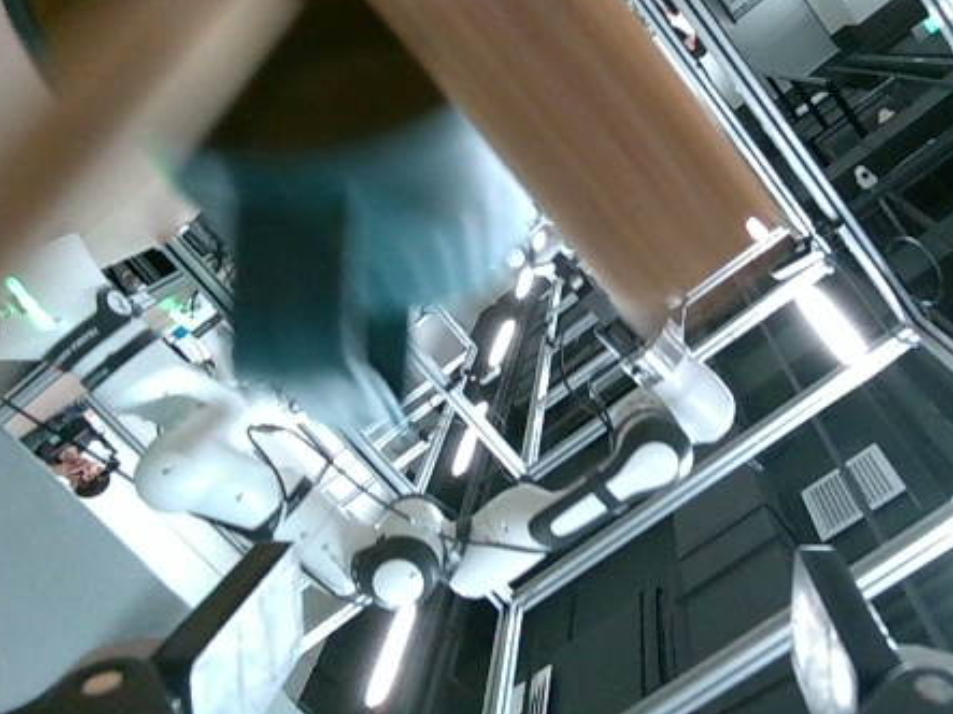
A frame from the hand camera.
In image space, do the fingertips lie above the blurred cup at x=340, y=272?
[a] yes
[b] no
b
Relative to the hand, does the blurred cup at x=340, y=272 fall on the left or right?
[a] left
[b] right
a
